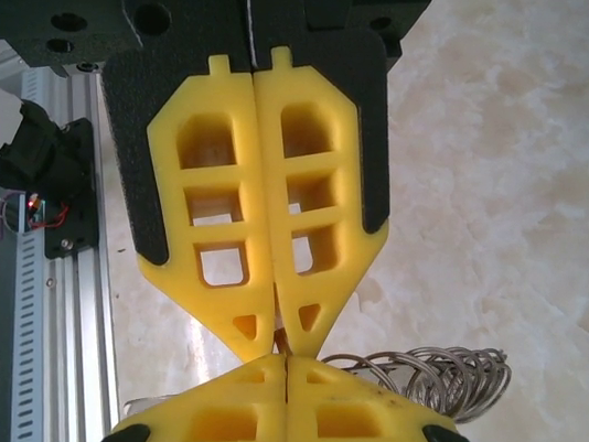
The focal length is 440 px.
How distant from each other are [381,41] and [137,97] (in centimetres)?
4.7

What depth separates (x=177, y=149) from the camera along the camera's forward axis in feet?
0.264

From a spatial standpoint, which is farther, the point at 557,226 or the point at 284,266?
the point at 557,226

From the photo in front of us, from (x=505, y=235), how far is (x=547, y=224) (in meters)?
0.039

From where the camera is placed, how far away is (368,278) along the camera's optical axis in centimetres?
43.2

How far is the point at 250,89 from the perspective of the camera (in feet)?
0.264

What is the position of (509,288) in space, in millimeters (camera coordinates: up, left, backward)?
(-61, -196, -399)

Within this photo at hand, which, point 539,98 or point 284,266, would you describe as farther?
point 539,98

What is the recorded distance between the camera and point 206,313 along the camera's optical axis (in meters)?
0.090

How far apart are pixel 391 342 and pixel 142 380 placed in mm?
256

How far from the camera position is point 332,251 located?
98mm

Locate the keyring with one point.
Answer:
(441, 374)

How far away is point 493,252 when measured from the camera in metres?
0.414

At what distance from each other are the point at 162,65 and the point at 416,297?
38.0cm

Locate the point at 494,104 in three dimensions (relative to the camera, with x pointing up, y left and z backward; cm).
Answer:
(12.7, -21.7, -46.9)

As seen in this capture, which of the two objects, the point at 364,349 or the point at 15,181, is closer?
the point at 364,349

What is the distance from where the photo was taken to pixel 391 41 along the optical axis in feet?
0.404

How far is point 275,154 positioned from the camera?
3.31 inches
